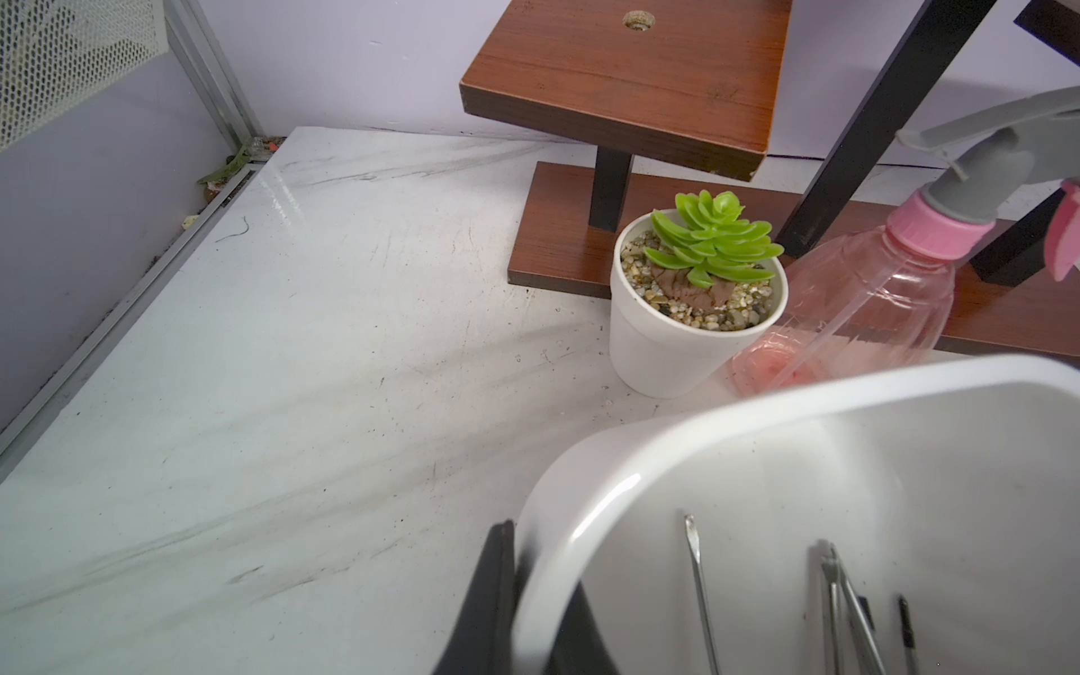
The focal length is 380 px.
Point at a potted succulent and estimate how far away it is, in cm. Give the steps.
Pixel: (699, 282)
Edge pixels: (634, 220), (734, 353)
Span in the image = √((734 − 634)² + (353 − 220)²) = 166 px
Physical span ≈ 9.1 cm
Distance = focal length × physical span / span in the image = 380 × 9.1 / 166 = 20.8 cm
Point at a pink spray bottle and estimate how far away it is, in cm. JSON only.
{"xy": [872, 284], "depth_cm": 18.6}
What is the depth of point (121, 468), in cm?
23.2
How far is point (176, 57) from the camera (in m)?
0.397
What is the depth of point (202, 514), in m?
0.218
